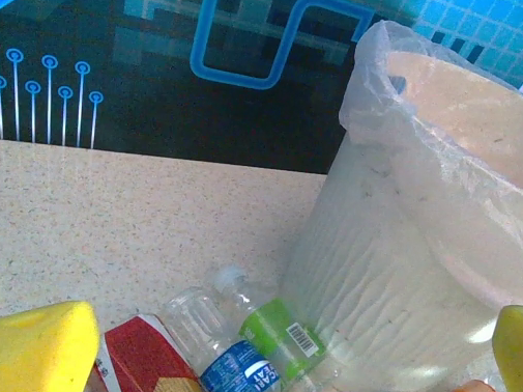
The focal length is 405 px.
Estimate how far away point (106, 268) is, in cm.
44.3
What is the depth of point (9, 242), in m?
0.427
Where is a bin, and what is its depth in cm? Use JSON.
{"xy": [445, 241], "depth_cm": 27.5}
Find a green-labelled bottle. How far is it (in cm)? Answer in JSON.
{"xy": [289, 338], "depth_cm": 38.9}
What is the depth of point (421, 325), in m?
0.328
